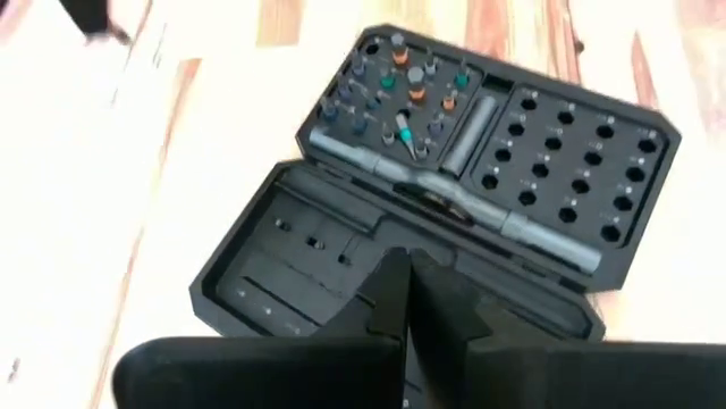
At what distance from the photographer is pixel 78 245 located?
21.2 cm

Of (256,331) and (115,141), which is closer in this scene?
(256,331)

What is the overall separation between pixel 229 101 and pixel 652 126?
229mm

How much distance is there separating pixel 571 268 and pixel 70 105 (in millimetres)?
322

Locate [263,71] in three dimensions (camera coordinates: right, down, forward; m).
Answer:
(-0.067, -0.090, 0.240)

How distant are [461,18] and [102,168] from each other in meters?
0.245

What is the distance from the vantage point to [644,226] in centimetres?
15.0

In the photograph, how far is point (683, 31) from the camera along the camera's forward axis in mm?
201

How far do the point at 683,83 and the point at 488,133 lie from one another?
111 mm

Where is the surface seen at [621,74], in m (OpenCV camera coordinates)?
(0.139, -0.073, 0.198)

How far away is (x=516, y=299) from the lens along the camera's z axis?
14.7 cm

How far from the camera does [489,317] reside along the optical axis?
66 millimetres

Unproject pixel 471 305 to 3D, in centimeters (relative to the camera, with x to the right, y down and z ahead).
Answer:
(2.0, 1.9, 7.0)

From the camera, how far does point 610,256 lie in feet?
0.479

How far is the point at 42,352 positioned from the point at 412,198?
21.1cm

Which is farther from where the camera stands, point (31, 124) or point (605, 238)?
point (31, 124)

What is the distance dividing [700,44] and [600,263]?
14.9cm

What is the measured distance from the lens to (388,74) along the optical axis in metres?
0.191

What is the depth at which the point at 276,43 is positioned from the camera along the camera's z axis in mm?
247

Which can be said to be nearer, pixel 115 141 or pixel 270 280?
pixel 270 280

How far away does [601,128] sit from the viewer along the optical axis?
17.0 centimetres
